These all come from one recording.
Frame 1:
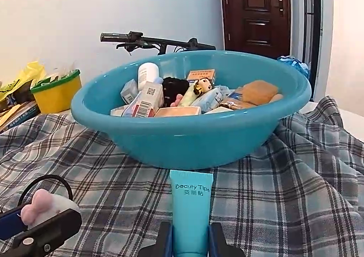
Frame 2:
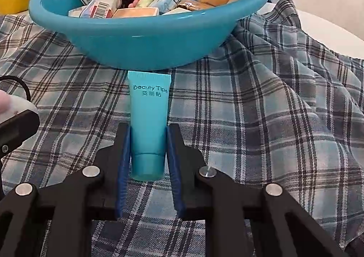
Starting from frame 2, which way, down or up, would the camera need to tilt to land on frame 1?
up
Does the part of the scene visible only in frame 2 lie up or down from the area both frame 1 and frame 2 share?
down
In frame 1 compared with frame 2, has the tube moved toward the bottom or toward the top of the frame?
toward the bottom
